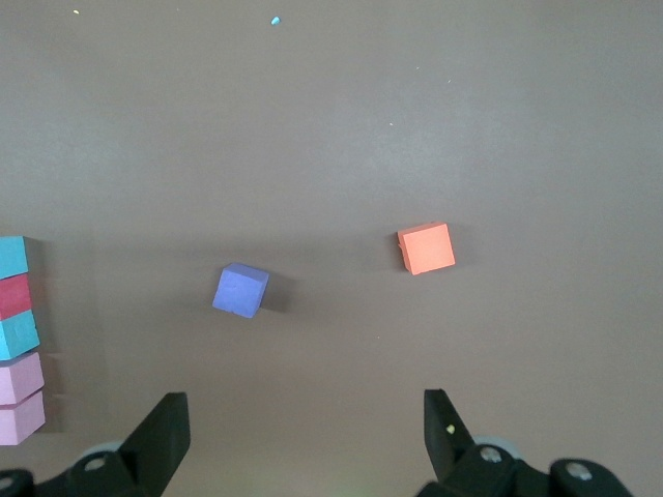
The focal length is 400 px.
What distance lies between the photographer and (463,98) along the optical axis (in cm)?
58.0

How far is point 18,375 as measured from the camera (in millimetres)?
611

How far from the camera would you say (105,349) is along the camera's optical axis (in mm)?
654

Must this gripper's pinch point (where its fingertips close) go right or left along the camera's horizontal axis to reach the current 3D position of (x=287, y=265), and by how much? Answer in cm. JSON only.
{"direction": "left", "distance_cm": 6.1}

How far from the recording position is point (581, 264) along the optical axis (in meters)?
0.611

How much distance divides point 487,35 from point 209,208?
47.8 centimetres

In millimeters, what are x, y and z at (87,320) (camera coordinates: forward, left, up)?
(648, 401, -115)

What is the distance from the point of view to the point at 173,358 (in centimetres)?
65.3

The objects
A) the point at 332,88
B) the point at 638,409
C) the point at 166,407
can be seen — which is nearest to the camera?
the point at 166,407

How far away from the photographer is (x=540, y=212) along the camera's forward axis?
0.601 m

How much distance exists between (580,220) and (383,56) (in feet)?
1.252

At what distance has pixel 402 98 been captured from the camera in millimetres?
583

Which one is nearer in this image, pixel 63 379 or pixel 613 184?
pixel 613 184

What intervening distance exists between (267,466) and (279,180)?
479 millimetres

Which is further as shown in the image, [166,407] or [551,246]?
[551,246]

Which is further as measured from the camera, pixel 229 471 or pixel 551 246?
pixel 229 471

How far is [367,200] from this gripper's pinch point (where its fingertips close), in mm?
467

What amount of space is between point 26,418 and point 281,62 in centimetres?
68.5

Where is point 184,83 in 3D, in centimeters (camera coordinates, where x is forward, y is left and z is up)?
(58.9, 22.0, 24.7)

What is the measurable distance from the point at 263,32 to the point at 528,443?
76.7 centimetres

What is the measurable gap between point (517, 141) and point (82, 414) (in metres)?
0.828

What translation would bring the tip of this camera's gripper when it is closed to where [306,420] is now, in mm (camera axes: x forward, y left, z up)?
(498, 35, -223)

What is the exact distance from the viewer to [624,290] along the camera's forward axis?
614mm

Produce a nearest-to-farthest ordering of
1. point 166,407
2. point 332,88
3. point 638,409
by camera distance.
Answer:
point 166,407, point 332,88, point 638,409

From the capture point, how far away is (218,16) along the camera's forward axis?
1.882ft

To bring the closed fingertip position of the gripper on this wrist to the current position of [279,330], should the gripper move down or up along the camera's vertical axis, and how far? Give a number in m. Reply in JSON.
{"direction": "down", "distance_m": 0.069}

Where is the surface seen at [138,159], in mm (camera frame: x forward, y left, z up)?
(607, 298, 138)
